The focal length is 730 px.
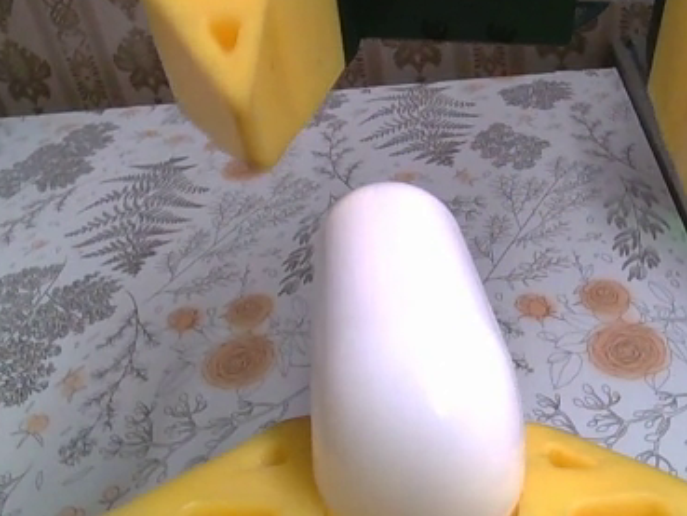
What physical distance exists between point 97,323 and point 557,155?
0.328 meters

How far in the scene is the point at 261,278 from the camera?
1.504 feet

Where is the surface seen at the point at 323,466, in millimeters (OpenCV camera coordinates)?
(-2, 19, 70)

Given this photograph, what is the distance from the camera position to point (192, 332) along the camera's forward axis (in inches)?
16.87

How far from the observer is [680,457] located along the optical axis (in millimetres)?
305

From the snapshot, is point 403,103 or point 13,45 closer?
point 403,103

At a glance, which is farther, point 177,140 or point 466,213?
point 177,140

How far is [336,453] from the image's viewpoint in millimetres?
68

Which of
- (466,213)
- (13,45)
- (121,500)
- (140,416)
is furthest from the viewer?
(13,45)

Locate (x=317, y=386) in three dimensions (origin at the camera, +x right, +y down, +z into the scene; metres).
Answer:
(-0.002, 0.013, 0.075)

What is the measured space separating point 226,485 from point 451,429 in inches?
0.98

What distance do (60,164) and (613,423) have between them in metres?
0.503

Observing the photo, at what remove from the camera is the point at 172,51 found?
112 mm

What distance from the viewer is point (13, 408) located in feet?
1.325

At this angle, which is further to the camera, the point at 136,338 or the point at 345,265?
the point at 136,338

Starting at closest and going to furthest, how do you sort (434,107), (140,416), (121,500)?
(121,500) → (140,416) → (434,107)

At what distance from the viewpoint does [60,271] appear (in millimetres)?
503

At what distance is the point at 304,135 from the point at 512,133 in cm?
17.3

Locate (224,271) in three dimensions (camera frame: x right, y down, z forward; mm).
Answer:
(-75, 7, 471)

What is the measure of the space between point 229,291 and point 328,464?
0.390 m

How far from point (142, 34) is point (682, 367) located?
2.000 feet

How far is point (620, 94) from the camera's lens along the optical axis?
57.8 centimetres

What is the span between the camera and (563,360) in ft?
1.180
